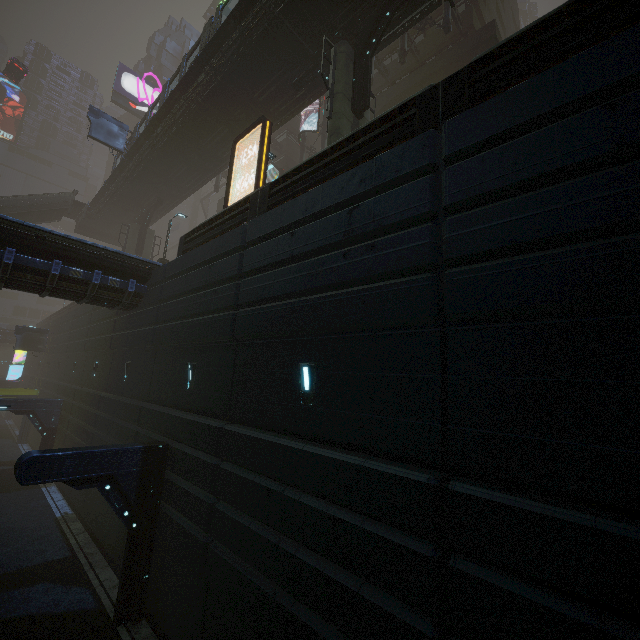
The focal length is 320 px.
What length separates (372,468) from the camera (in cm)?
534

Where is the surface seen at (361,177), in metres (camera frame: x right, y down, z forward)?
(0.88, -3.04, 6.82)

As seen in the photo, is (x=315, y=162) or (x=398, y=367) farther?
(x=315, y=162)

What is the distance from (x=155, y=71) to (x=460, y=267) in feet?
320

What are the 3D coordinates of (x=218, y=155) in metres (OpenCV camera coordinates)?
(-7.48, -12.13, 23.59)

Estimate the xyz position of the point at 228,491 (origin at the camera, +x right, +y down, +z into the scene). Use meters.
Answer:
(-2.25, 4.21, 7.86)

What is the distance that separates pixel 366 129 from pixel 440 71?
55.1 feet

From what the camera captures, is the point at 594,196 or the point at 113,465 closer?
the point at 594,196

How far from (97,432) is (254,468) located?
1336 cm

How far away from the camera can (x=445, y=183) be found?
17.8 feet

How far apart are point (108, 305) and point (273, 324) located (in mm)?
11319

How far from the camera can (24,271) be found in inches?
472

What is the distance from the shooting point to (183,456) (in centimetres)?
967

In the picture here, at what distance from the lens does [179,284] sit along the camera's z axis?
40.7ft

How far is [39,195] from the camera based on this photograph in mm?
31750

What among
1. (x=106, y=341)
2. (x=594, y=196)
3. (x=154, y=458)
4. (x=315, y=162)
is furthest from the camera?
(x=106, y=341)

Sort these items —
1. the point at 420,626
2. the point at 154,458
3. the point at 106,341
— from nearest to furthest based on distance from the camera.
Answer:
the point at 420,626
the point at 154,458
the point at 106,341

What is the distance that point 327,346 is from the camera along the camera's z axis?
22.4ft

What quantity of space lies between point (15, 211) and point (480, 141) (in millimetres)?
40996

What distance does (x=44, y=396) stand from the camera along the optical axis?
2822 centimetres

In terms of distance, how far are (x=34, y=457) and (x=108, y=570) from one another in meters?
6.82

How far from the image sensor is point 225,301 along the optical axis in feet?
32.0

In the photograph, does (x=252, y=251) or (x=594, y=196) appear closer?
(x=594, y=196)
